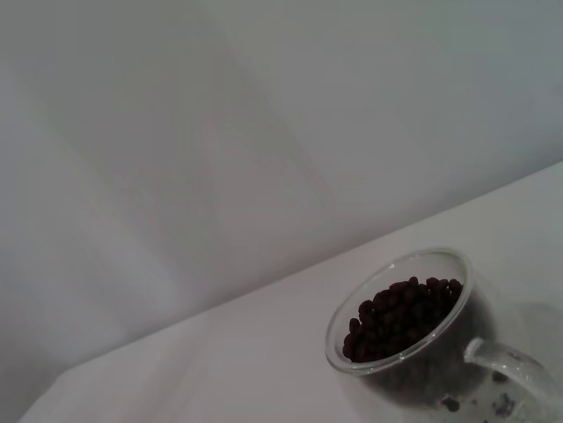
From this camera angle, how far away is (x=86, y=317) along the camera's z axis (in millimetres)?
802

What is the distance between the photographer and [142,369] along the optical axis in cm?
69.3

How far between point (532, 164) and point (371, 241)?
0.572ft

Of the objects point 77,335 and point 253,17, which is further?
point 77,335

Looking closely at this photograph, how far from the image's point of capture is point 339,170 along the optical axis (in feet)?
1.760

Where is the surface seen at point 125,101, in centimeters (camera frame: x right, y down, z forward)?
(-17.1, -11.7, 56.6)

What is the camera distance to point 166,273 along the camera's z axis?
698 mm

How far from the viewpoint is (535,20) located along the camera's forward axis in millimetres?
411

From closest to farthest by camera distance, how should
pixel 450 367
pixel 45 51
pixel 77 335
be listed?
pixel 450 367 < pixel 45 51 < pixel 77 335

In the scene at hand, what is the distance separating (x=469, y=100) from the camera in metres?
0.460

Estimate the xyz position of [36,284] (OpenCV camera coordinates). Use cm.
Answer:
(-36.8, 10.4, 78.8)

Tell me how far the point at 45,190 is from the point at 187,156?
217mm

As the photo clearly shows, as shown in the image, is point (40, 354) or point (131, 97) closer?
point (131, 97)

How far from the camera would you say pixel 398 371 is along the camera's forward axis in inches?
9.71

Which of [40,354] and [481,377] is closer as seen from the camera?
[481,377]

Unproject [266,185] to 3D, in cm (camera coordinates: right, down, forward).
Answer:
(-2.3, -3.0, 57.3)

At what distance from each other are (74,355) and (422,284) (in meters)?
0.741

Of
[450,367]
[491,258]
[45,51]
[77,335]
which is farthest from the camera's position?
[77,335]

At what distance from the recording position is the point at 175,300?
2.370 ft

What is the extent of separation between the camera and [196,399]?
0.524 metres

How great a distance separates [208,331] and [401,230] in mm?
272

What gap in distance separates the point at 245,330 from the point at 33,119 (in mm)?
339

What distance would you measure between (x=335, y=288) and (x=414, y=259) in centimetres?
21.9
